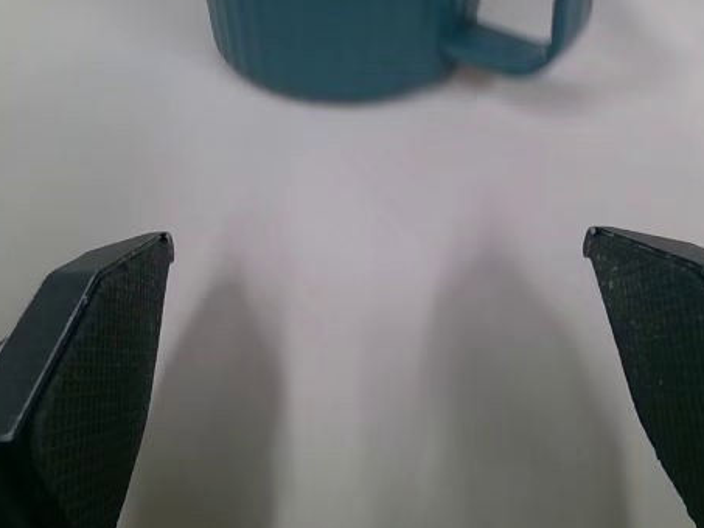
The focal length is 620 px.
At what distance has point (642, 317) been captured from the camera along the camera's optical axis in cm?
8.8

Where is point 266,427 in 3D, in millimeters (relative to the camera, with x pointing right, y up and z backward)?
(-15, -28, -105)

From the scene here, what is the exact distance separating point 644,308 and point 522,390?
0.03 m

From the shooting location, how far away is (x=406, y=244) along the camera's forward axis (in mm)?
133

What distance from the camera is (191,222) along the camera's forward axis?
0.13 metres

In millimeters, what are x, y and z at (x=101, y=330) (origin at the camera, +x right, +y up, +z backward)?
(-30, -8, -72)

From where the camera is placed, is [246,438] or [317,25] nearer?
[246,438]

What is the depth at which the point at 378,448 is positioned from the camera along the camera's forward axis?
0.344ft

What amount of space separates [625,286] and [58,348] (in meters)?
0.08

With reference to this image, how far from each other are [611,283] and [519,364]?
2.5cm

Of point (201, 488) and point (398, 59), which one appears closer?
point (201, 488)

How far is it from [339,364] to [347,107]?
0.258ft

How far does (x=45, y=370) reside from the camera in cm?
6.1

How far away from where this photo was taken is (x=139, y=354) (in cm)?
8.2

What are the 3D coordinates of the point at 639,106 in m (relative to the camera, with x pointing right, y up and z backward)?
(0.076, 0.042, -0.163)

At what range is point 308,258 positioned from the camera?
0.424 feet

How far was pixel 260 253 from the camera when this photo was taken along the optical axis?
0.13 metres

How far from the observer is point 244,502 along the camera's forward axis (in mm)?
98

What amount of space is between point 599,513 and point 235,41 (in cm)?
13.5

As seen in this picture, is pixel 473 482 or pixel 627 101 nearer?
pixel 473 482
